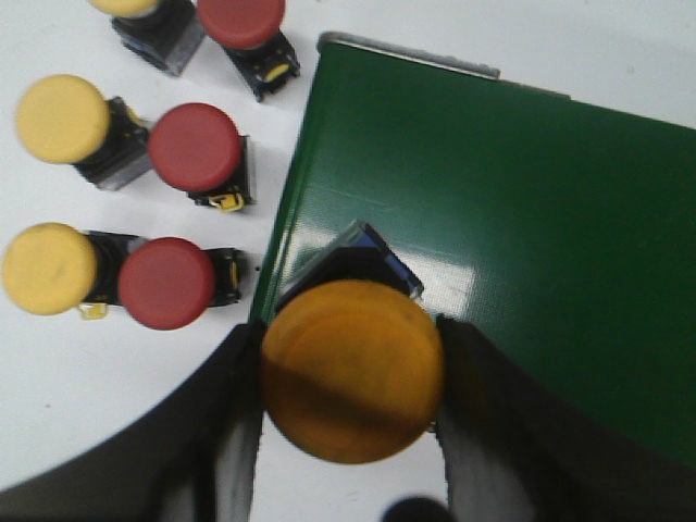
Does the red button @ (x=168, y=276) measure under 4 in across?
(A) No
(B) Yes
(B)
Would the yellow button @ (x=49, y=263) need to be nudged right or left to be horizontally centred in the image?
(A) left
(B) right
(B)
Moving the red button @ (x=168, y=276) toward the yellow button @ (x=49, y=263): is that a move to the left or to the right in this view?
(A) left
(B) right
(A)
